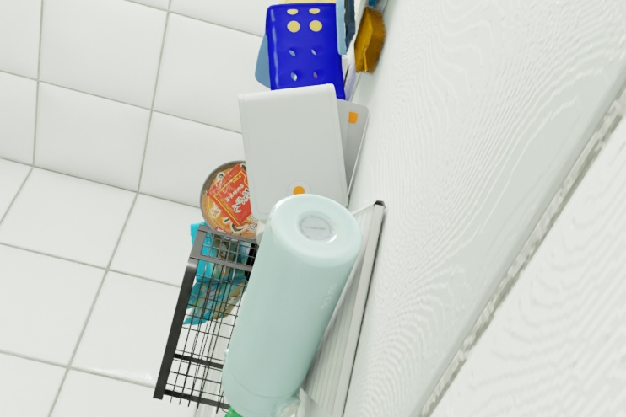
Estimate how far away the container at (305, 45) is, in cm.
88.7
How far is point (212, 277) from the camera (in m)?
1.236
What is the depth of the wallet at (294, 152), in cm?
69.0
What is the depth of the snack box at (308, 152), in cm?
95.8
